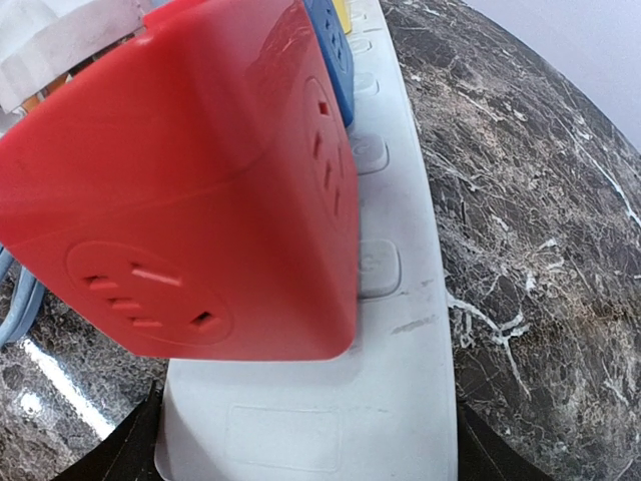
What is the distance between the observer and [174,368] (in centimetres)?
8.6

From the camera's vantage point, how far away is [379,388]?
68mm

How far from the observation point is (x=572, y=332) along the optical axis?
7.58 inches

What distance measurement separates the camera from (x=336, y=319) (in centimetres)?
6.0

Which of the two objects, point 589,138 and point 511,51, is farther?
point 511,51

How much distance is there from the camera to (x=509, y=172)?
0.767ft

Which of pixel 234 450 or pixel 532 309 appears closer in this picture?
pixel 234 450

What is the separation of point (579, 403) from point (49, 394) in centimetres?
33.5

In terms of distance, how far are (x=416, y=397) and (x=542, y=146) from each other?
0.959ft

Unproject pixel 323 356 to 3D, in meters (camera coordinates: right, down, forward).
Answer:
(0.002, 0.023, 0.065)

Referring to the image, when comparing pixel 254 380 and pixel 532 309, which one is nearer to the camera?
pixel 254 380

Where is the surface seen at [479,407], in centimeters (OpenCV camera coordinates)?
(9.7, 9.6, 16.6)

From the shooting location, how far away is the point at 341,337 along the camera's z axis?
0.063 meters

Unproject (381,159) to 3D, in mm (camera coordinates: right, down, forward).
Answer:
(21, -24, 99)

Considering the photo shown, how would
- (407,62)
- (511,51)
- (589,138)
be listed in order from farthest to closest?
1. (511,51)
2. (589,138)
3. (407,62)

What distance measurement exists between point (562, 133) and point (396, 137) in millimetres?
292

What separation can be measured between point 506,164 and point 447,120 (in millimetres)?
59

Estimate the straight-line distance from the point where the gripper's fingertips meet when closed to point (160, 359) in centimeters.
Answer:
9.6

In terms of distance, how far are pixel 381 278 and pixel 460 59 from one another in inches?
11.83

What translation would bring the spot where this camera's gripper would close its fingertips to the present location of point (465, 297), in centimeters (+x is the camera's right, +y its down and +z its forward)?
(9.2, -1.8, 9.6)

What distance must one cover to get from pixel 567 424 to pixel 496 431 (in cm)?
18.4

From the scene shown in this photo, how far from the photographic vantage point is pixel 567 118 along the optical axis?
0.284 meters

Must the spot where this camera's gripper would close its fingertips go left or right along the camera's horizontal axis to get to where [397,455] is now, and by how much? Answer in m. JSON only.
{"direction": "right", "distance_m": 0.017}

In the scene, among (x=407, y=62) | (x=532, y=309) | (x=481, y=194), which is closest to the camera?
(x=532, y=309)

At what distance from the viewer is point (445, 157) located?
0.226m

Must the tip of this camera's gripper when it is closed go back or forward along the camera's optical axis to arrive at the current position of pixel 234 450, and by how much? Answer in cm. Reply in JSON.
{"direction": "back", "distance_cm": 2.3}

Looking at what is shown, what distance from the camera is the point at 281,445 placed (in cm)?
6.8
